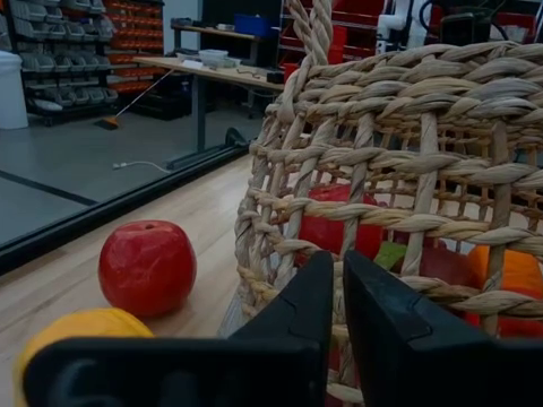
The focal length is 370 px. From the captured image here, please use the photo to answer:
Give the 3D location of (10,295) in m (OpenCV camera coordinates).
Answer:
(-0.238, 0.085, 0.359)

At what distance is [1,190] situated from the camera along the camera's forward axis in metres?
2.60

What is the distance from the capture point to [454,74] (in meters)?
0.13

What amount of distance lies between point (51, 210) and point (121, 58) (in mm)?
3146

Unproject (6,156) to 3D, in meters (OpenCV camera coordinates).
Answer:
(-2.124, -0.378, 3.165)

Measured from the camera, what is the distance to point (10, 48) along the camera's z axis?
3948mm

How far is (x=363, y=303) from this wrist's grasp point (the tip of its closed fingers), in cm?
2.7

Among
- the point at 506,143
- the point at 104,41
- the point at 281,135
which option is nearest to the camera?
the point at 506,143

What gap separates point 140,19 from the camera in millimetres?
5013

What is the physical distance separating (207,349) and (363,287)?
53 mm

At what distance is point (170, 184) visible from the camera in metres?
0.60

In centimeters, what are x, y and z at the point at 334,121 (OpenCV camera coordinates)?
(2.8, -3.6, 16.1)

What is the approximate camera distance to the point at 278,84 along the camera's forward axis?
241.5 centimetres

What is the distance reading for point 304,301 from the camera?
0.07 m

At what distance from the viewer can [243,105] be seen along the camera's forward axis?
5083mm

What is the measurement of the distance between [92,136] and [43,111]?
611 millimetres

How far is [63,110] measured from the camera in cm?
413.0

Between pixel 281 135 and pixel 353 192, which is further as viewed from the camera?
pixel 281 135

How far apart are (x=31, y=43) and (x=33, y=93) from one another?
48.9cm

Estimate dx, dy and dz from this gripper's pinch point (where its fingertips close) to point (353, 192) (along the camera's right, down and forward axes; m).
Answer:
(0.010, -0.024, 0.029)

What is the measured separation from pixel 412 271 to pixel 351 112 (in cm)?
7.3

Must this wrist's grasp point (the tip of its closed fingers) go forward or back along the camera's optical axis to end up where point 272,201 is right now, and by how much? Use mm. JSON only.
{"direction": "forward", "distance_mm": 63}

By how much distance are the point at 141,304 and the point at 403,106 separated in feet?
0.88

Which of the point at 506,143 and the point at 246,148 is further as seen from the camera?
the point at 246,148

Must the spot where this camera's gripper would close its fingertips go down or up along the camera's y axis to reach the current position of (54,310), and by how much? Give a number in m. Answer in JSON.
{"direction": "down", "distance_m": 0.075}

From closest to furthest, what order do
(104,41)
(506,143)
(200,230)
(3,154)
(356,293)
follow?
(356,293), (506,143), (200,230), (3,154), (104,41)

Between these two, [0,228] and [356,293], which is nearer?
[356,293]
